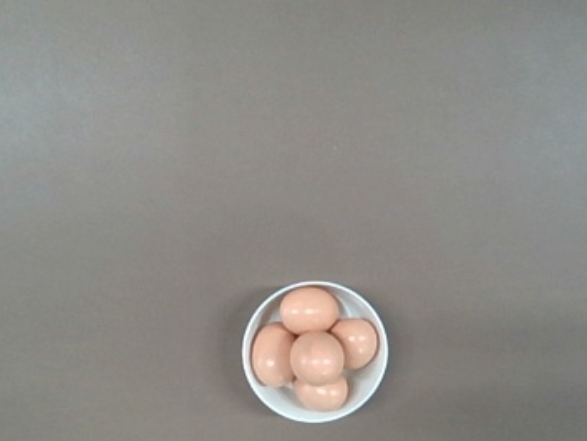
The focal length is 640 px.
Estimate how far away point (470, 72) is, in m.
0.536
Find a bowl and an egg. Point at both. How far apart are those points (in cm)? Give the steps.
Bowl: pixel (365, 380), depth ≈ 53.3 cm
Egg: pixel (309, 309), depth ≈ 51.7 cm
Offset across the image ≈ 7.7 cm
Depth offset = 53.3 - 51.7 = 1.6 cm
Distance = √(offset across the image² + depth offset²) = √(7.7² + 1.6²) = 7.9 cm
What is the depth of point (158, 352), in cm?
57.0
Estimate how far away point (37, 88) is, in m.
0.540
